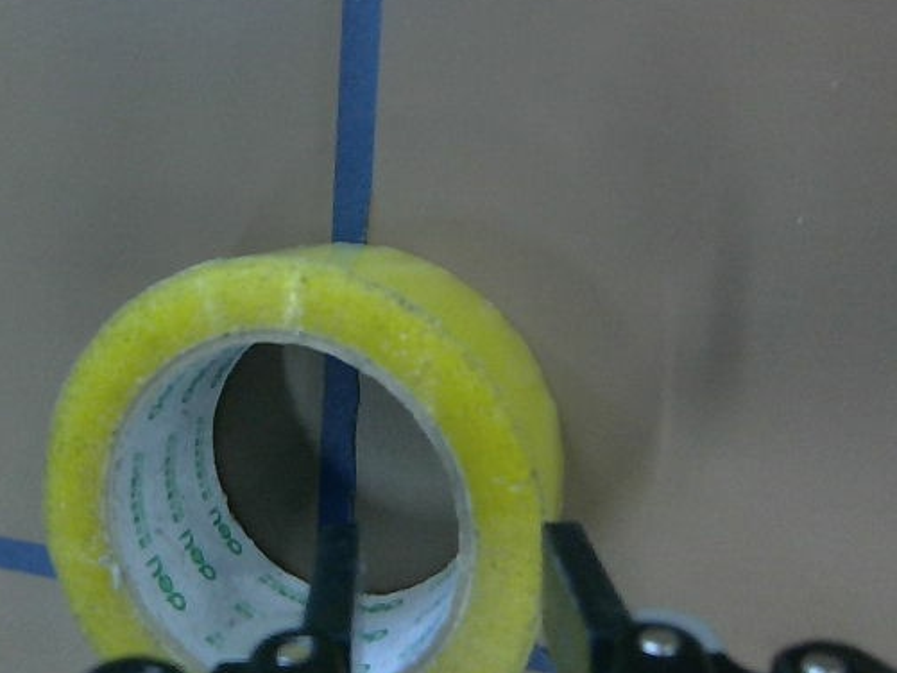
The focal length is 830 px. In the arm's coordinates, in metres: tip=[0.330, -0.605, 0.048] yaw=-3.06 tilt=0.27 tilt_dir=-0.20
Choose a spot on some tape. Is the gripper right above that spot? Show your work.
Tape: at (163, 573)
Spot straight below the gripper: (452, 572)
Gap right in the image ≈ -0.070 m
Gap up in the image ≈ -0.010 m
Image right, in the arm's axes = (cos(yaw), sin(yaw)) = (cos(-3.06), sin(-3.06)) = (-0.997, -0.082)
Image up, in the arm's axes = (-sin(yaw), cos(yaw)) = (0.082, -0.997)
Move = gap right × image right + gap up × image up = -0.070 × (-0.997, -0.082) + (-0.010) × (0.082, -0.997) = (0.069, 0.016) m
Target = tip + move = (0.330, -0.605) + (0.069, 0.016) = (0.399, -0.589) m
Distance to move = √(0.069² + 0.016²) = 0.071 m
Lined up (within 0.02 m)? 0.071 ≥ 0.02, so no
